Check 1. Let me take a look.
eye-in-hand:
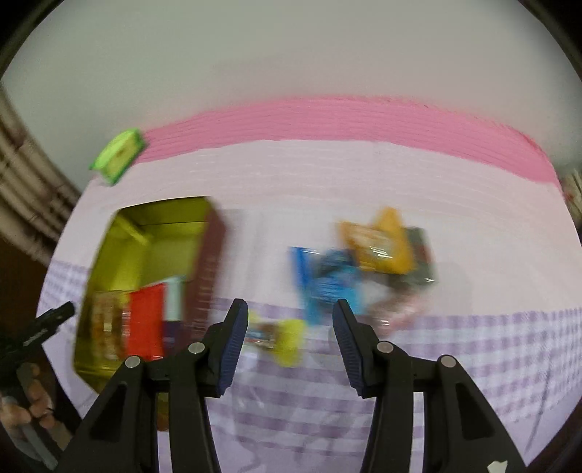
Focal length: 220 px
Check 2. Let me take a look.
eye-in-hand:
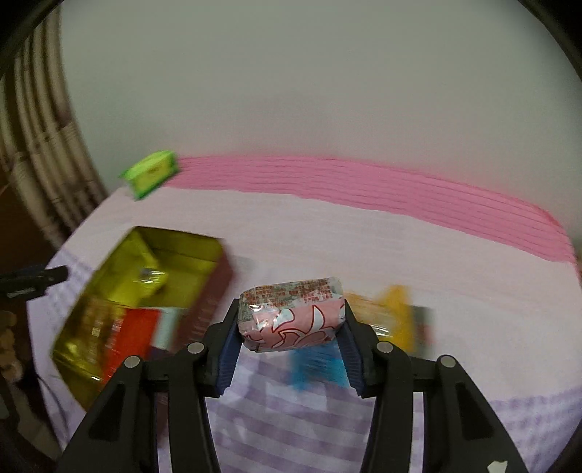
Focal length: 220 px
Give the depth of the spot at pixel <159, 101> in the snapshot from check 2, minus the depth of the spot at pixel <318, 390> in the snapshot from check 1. 0.27 meters
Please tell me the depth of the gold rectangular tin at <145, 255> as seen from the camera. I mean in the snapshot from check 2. 0.28 meters
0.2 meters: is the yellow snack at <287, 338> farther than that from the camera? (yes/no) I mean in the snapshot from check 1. no
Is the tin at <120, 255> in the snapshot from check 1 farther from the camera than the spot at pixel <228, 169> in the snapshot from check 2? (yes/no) no
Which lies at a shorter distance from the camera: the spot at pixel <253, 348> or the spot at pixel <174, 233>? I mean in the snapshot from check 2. the spot at pixel <253, 348>
